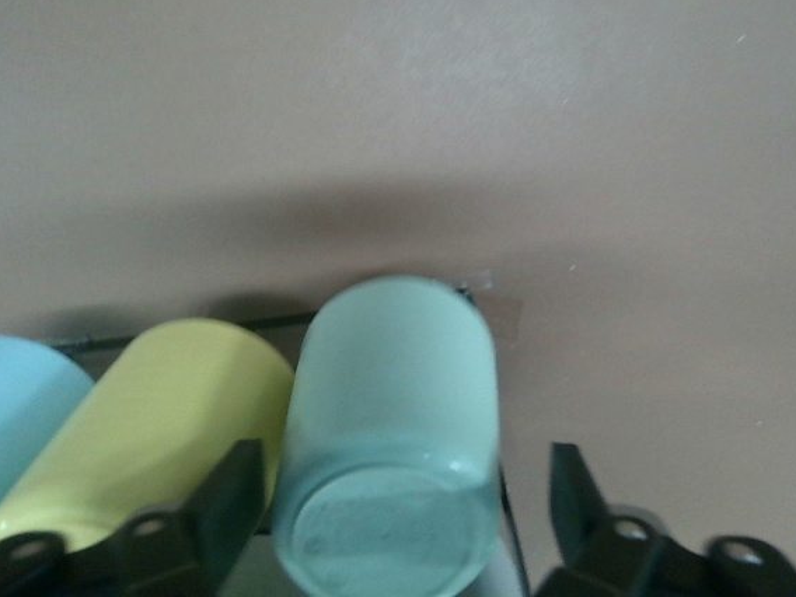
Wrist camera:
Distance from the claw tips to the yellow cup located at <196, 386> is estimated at 7.0cm.
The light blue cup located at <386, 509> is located 2.7cm from the end effector's fingertips.
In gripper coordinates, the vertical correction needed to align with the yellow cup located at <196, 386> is 2.1cm up.
